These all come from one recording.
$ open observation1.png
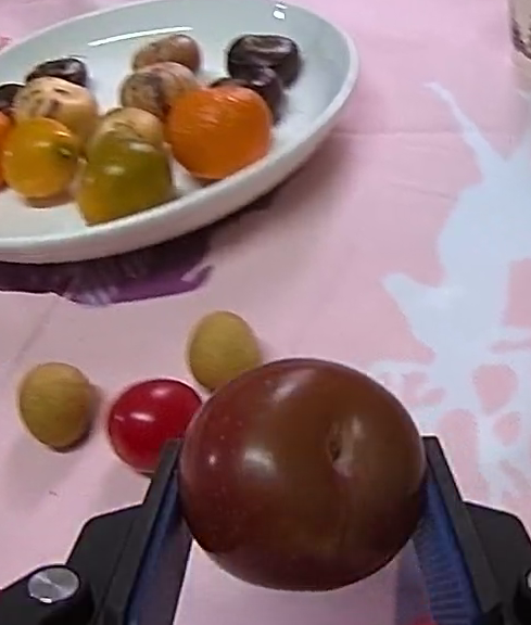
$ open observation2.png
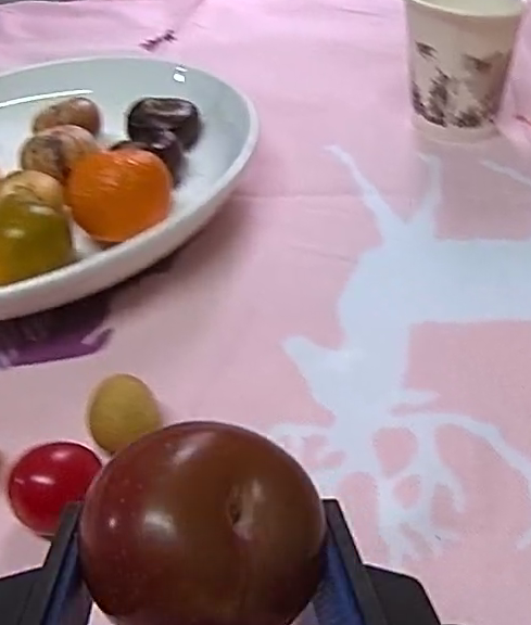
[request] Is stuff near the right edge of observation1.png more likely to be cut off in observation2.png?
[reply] no
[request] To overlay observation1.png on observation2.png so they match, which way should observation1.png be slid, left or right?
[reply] left
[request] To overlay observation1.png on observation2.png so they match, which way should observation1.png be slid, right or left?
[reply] left
